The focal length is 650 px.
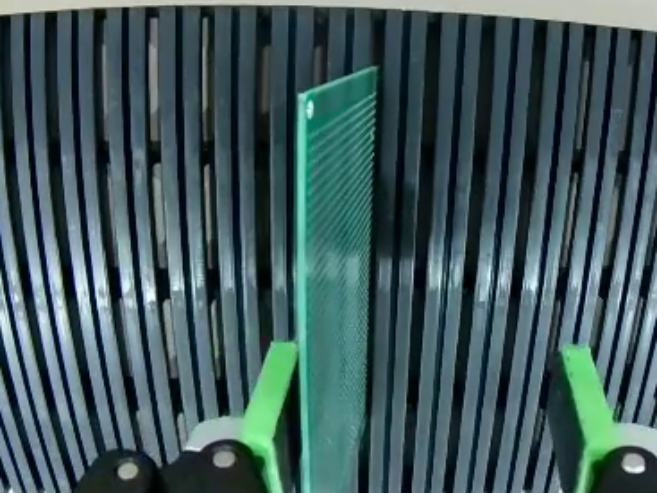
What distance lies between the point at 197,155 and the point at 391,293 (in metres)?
0.072

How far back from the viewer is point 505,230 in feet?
0.629

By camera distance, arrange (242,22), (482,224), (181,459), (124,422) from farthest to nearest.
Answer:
(124,422)
(482,224)
(242,22)
(181,459)

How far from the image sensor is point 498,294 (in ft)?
0.653

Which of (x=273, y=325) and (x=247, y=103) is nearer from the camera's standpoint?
(x=247, y=103)

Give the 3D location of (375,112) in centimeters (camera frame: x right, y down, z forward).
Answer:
(1.3, -3.8, 17.9)

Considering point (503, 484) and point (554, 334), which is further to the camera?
point (503, 484)

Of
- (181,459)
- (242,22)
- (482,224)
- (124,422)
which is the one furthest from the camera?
(124,422)

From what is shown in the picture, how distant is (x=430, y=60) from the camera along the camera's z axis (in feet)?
0.581

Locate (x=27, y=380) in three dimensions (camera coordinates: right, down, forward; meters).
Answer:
(-0.109, 0.049, 0.211)

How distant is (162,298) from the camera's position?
0.202 metres

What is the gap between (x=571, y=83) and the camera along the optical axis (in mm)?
175

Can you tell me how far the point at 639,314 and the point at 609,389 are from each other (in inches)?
1.19

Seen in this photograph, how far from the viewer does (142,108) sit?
0.576 feet

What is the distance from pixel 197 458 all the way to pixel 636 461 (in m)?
0.076

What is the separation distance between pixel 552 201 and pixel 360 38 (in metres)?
0.077

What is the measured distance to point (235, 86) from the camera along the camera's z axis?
7.02 inches

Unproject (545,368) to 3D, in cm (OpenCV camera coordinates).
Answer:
(7.4, 4.3, 21.0)

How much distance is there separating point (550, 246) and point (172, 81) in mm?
125

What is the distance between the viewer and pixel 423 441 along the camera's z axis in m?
0.217

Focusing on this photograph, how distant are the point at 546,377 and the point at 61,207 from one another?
0.172 meters

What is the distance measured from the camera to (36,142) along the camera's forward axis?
0.178 meters

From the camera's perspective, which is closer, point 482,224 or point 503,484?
point 482,224
